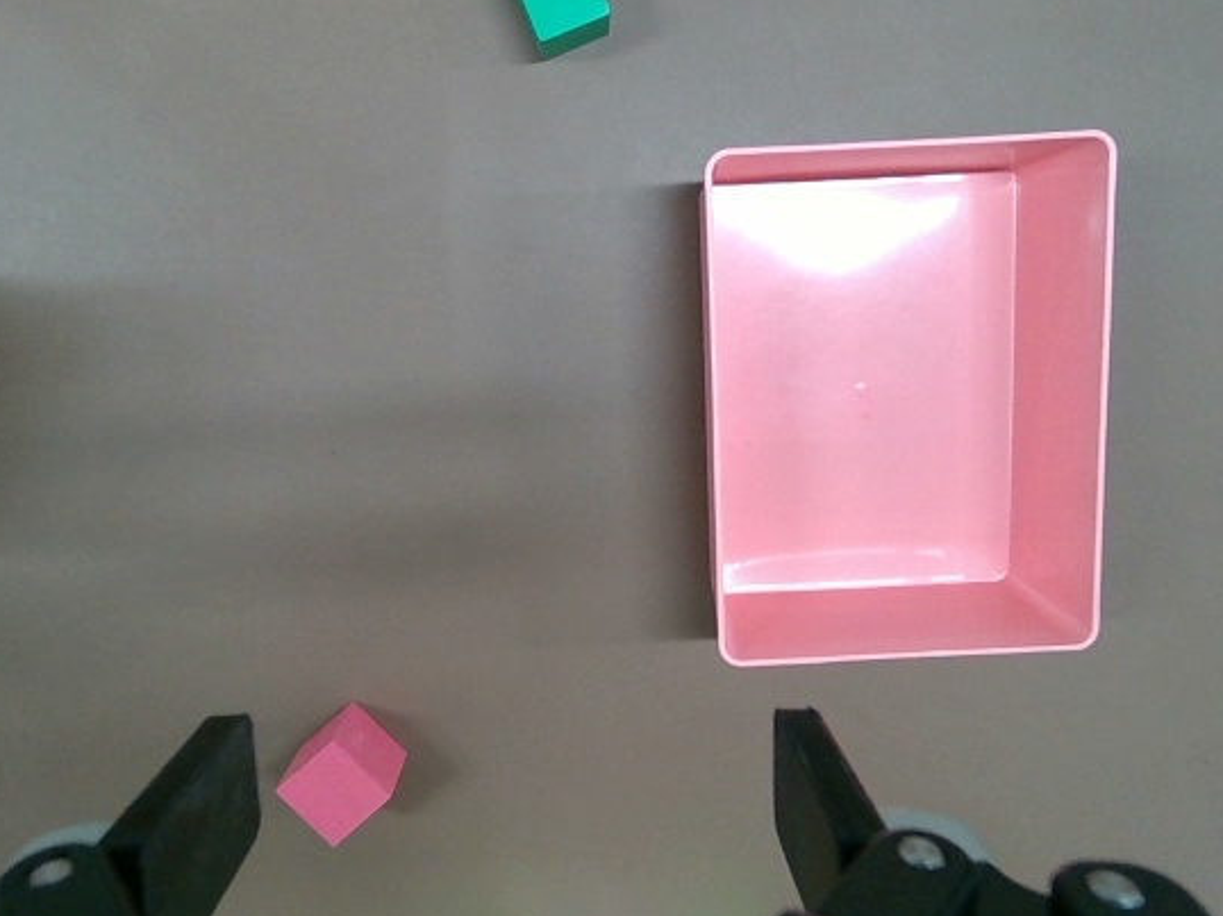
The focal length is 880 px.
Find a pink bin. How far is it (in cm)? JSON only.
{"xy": [910, 292], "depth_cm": 62.3}
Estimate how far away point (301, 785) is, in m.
0.617
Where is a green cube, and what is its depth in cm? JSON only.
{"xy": [564, 3], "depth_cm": 55.3}
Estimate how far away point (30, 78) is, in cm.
61.7
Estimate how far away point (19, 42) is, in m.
0.613
